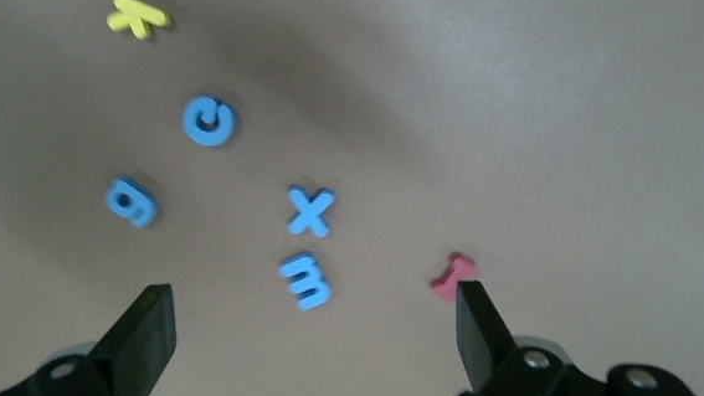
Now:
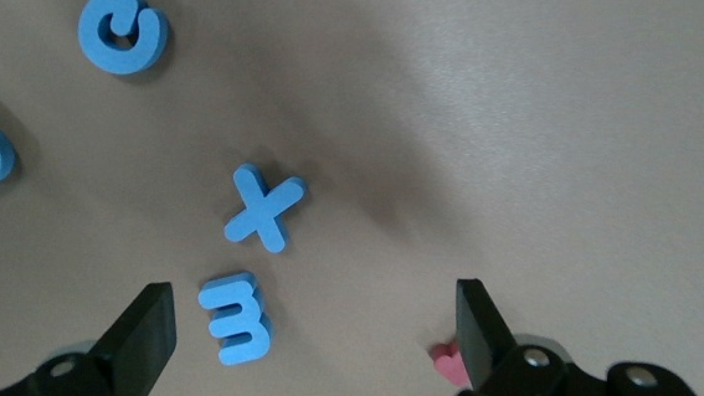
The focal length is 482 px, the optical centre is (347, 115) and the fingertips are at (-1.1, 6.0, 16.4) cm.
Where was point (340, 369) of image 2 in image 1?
[376, 302]
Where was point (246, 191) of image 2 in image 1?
[298, 203]
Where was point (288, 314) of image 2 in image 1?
[338, 273]
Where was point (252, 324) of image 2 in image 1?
[316, 282]
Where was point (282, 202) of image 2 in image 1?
[322, 206]
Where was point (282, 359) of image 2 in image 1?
[338, 301]
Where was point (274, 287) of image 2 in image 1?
[327, 258]
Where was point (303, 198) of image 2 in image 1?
[334, 201]
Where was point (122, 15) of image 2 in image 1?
[207, 111]
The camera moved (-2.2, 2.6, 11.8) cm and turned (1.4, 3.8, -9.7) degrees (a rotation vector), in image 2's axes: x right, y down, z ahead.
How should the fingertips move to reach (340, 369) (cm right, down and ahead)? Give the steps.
Same point in image 1: (376, 302)
Lens distortion: small
Without the rotation = (376, 302) rotated by (-1.4, -3.8, 9.7) degrees = (311, 315)
Parallax in y = 315 - 369 = -54 px
Pixels from centre = 315 - 115 = 200 px
Depth = (focal length · move down - pixels from centre · move ahead) / parallax = (482 · 2.6 - 200 · 11.8) / (-54) = (1253.2 - 2360) / (-54) = -1106.8 / (-54) = 20.5 cm
Right of the camera = (x - centre x) · depth / focal length = (340 - 347) · 20.5 / 482 = -0.3 cm
Down from the camera = (y - centre y) · depth / focal length = (369 - 115) · 20.5 / 482 = 10.8 cm
Offset = (right, down, depth) - fingertips = (-0.3, 10.8, 20.5) - (-1.1, 6.0, 16.4) = (0.8, 4.8, 4.1) cm
Would the fingertips close on that exact spot? no
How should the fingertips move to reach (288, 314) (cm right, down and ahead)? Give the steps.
Same point in image 1: (338, 273)
Lens distortion: small
Without the rotation = (338, 273) rotated by (-1.4, -3.8, 9.7) degrees = (278, 280)
Parallax in y = 280 - 314 = -34 px
Pixels from centre = 280 - 115 = 165 px
Depth = (focal length · move down - pixels from centre · move ahead) / parallax = (482 · 2.6 - 165 · 11.8) / (-34) = (1253.2 - 1947) / (-34) = -693.8 / (-34) = 20.4 cm
Right of the camera = (x - centre x) · depth / focal length = (288 - 347) · 20.4 / 482 = -2.5 cm
Down from the camera = (y - centre y) · depth / focal length = (314 - 115) · 20.4 / 482 = 8.4 cm
Offset = (right, down, depth) - fingertips = (-2.5, 8.4, 20.4) - (-1.1, 6.0, 16.4) = (-1.4, 2.4, 4.0) cm
Would the fingertips close on that exact spot? no
